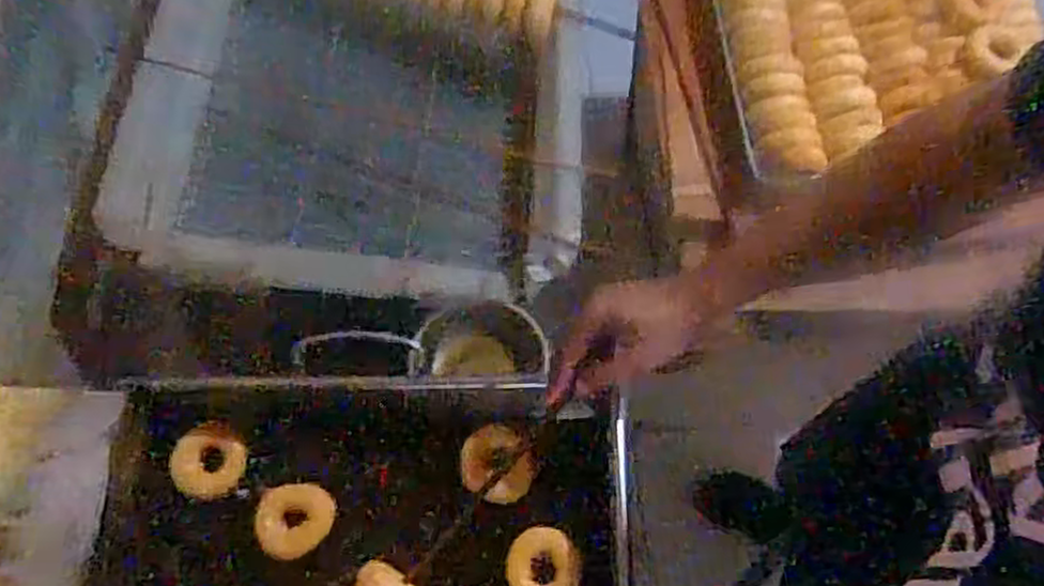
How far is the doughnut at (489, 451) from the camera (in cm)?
78.0
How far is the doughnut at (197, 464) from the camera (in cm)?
80.9
